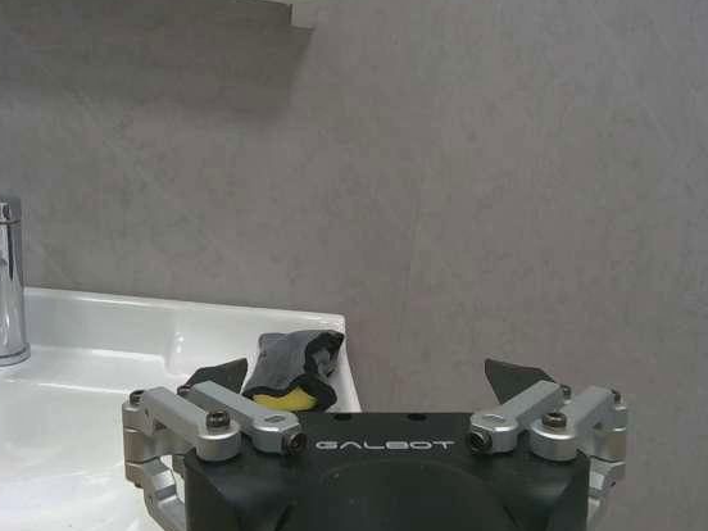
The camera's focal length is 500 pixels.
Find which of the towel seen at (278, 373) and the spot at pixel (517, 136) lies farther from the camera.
Looks like the spot at pixel (517, 136).

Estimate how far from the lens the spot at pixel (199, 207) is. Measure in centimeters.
It's roughly 62.3 cm from the lens.

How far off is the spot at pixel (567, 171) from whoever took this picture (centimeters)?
The depth is 65.2 cm.

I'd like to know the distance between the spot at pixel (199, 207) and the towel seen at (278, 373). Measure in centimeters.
Just about 24.3 cm.

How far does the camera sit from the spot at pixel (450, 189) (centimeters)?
About 65.1 cm.

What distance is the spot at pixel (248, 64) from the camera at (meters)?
That's 0.593 m.

